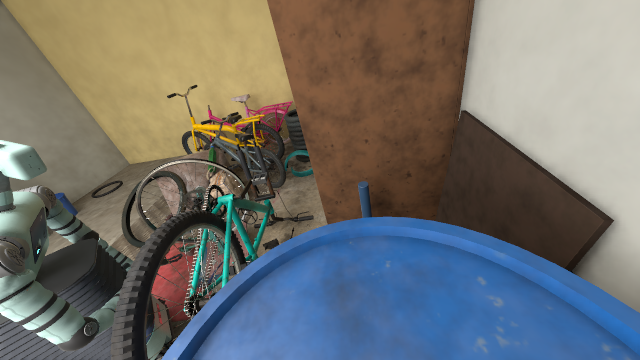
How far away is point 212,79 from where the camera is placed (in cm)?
285.8

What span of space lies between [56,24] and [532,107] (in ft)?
14.578

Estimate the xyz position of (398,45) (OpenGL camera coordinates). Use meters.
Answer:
(0.199, 0.340, -0.575)

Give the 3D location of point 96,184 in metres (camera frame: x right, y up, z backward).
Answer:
(-3.190, -0.064, -3.242)

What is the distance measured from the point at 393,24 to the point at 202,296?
1005 millimetres

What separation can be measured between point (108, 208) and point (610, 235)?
3663 millimetres

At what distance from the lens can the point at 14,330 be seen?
0.732 m

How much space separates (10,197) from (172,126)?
9.584 feet

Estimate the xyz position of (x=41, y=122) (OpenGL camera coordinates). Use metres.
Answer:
(-3.379, 0.698, -2.756)

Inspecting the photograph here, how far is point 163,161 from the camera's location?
3.522 metres

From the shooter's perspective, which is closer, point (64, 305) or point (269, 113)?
point (64, 305)

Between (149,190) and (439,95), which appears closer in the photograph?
(439,95)

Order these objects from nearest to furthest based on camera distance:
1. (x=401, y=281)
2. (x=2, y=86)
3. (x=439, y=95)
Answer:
1. (x=401, y=281)
2. (x=439, y=95)
3. (x=2, y=86)

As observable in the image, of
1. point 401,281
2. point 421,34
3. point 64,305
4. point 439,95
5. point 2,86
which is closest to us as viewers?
point 401,281

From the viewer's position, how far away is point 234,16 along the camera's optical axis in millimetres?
2458

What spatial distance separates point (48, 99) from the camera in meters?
2.846

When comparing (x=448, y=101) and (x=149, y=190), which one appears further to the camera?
(x=149, y=190)

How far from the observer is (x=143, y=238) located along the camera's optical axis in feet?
6.600

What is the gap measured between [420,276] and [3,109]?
14.037 feet

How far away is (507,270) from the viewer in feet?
0.885

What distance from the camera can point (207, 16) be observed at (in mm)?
2478

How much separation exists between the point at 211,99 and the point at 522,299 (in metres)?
3.435

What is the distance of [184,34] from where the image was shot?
2596 millimetres
